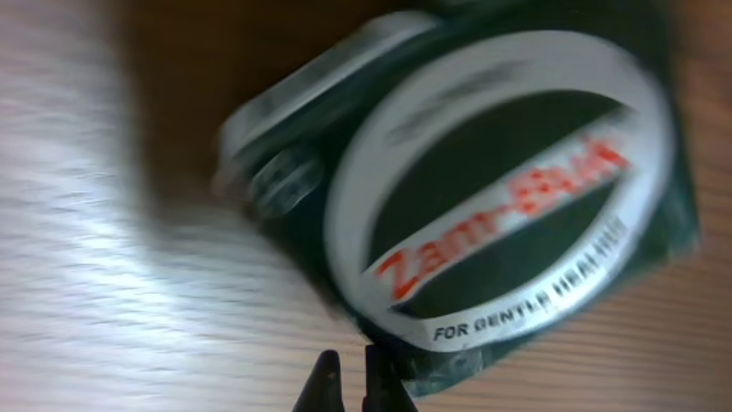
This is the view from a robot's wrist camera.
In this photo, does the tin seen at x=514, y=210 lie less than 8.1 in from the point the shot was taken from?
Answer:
yes
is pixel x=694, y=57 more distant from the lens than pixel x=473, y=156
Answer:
yes
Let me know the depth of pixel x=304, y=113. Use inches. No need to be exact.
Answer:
3 in
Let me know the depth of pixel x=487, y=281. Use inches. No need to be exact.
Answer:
3 in
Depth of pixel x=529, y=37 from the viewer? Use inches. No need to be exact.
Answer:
3 in
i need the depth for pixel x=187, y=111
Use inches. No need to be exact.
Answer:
3 in
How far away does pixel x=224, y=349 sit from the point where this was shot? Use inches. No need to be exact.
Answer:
4 in
